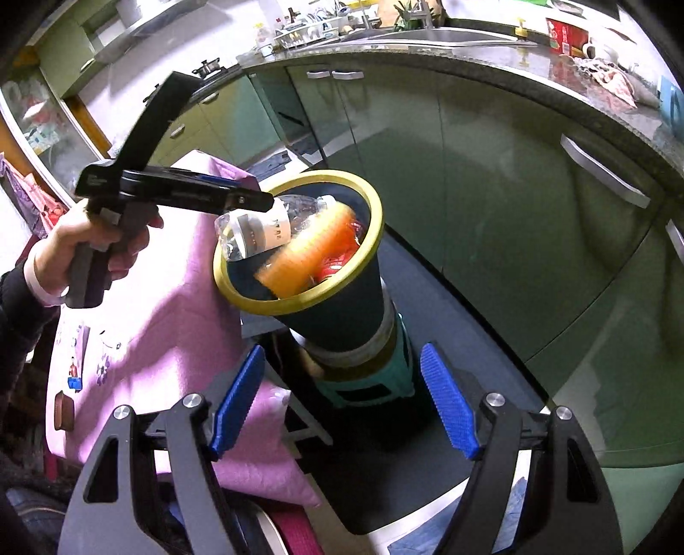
What's the z-distance of the pink tablecloth near (170,307) from the camera?
About 24.6 cm.
What's the distance to the spot at (171,287) from the camera position?
About 26.2 cm.
The spot at (214,152) is how far from the camera?
About 163.8 cm.
I'm wondering how far the spot at (379,148) is from the pink tablecloth near (170,307).
About 68.1 cm.
Camera-to-spot at (124,265) range?
About 17.4 cm.
how far away is the spot at (379,148) from the camera in this shot
About 69.1 cm.
What margin of depth does the spot at (426,162) have over the spot at (457,410)?
About 47.1 cm.
